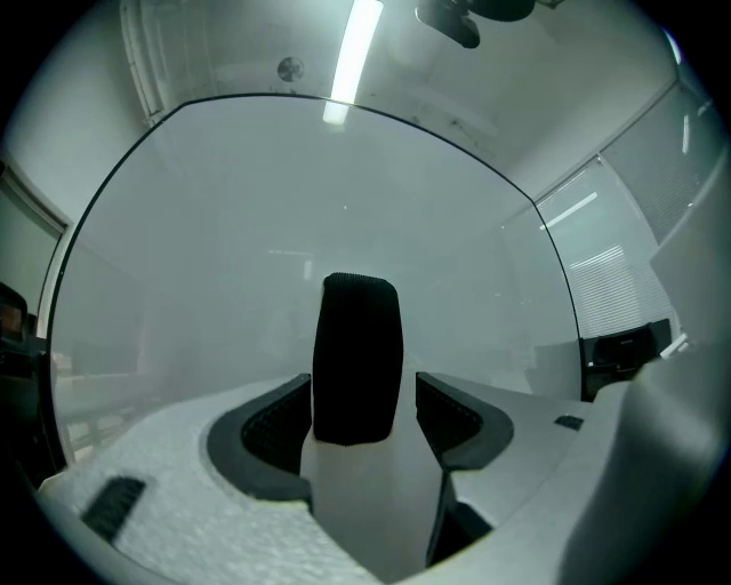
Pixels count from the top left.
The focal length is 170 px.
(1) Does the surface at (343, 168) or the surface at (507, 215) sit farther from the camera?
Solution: The surface at (507, 215).
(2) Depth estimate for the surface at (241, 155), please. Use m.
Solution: 0.15 m.
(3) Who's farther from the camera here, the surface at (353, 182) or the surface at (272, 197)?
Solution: The surface at (353, 182).
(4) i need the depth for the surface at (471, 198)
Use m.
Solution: 0.26 m.
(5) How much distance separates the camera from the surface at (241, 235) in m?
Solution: 0.13 m.
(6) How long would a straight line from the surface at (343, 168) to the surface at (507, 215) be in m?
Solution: 0.37 m.
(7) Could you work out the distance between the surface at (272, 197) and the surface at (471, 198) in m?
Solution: 0.31 m.
